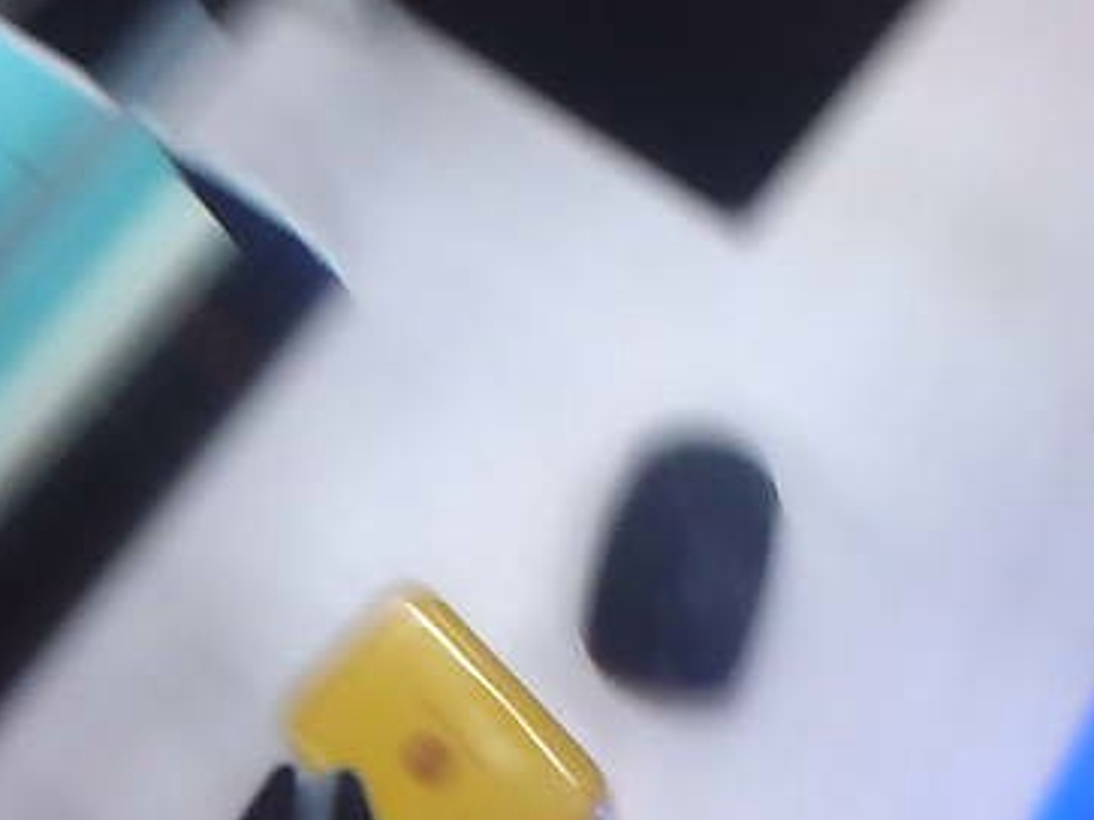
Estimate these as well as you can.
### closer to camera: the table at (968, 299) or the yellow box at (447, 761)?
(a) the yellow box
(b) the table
(a) the yellow box

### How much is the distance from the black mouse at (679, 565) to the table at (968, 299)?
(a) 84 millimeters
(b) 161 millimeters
(b) 161 millimeters

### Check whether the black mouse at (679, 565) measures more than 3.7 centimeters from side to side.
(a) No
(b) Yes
(b) Yes

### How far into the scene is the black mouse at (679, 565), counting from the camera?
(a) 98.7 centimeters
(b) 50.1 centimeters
(b) 50.1 centimeters

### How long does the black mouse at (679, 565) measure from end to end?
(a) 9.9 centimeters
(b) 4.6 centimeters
(a) 9.9 centimeters

